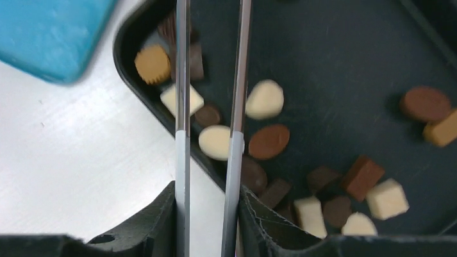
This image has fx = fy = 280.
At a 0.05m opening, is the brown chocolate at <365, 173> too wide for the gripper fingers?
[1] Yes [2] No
[2]
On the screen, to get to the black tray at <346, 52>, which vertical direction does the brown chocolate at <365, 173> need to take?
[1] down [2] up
[2]
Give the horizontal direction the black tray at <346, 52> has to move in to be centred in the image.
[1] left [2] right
[1]
